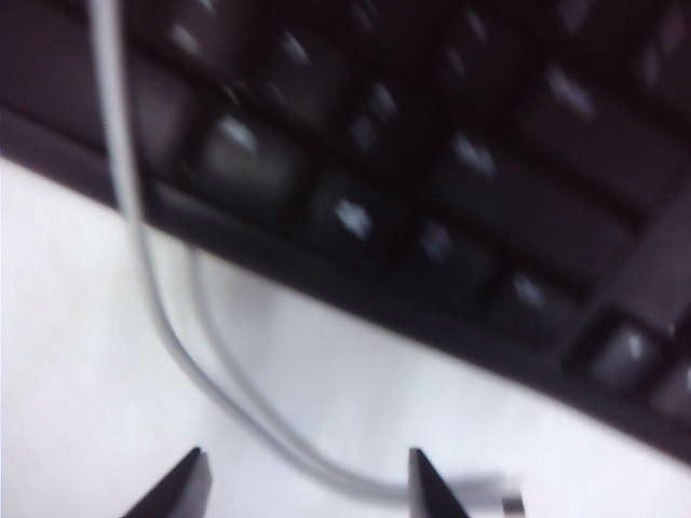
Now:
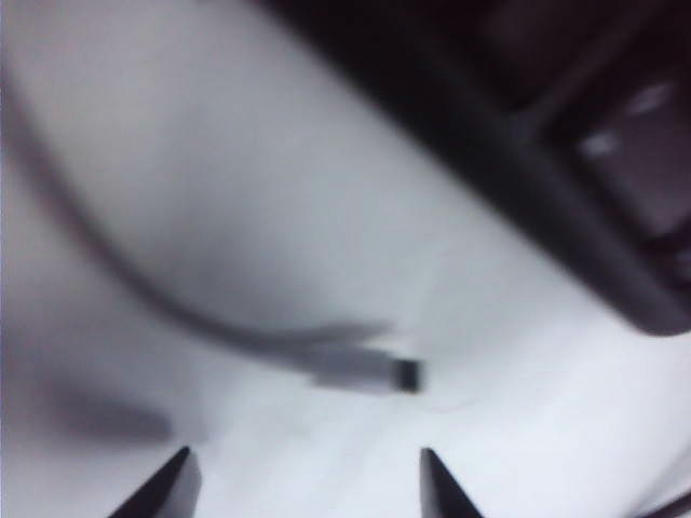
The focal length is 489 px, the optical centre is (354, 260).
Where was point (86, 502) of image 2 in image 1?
out of view
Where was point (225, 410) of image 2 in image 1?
out of view
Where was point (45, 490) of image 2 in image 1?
out of view
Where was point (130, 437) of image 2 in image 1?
out of view
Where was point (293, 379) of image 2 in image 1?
out of view
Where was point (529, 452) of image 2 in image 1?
out of view
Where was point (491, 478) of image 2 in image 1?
out of view
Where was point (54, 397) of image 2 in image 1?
out of view
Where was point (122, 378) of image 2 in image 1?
out of view
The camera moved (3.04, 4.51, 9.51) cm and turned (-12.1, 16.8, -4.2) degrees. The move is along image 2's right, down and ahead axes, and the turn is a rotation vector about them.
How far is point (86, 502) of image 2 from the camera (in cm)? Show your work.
Match in image 1: out of view, so can't triangulate
Depth by eye ≈ 10.7 cm
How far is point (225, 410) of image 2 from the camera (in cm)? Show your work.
Match in image 1: out of view, so can't triangulate
Depth by eye ≈ 10.5 cm
